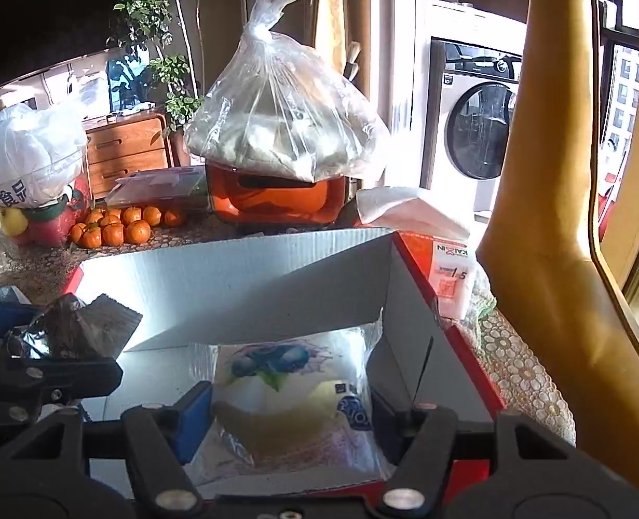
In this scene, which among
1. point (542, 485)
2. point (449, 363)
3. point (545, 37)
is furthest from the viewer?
point (545, 37)

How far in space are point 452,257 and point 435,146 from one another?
1.367 meters

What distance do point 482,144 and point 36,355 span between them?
1835 mm

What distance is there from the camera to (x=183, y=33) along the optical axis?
57.46 inches

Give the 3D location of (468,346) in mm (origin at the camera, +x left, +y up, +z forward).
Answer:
(-88, -49, 213)

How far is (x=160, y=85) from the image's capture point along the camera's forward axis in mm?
1585

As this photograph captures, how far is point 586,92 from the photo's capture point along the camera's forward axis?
0.383 meters

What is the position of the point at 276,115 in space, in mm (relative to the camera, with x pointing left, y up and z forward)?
(47, 170, 432)

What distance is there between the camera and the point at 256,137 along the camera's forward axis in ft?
1.418

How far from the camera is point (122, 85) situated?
164.1 cm

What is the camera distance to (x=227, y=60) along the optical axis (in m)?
1.600

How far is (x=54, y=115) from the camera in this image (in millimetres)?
468

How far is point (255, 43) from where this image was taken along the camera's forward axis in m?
0.396

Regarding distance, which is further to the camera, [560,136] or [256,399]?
[560,136]

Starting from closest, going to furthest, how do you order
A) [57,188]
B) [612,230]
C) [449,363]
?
[449,363] < [57,188] < [612,230]

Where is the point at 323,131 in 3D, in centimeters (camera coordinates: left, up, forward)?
(-0.6, 15.0, 43.7)

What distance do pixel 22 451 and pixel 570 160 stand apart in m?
0.569

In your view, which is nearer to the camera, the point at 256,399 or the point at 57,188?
the point at 256,399

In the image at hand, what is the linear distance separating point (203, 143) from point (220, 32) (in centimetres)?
143.7

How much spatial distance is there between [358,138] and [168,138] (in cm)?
141.4

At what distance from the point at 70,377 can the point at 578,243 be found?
563mm

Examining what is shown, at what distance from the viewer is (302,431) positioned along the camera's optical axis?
0.118 m

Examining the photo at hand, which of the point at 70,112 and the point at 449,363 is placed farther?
the point at 70,112
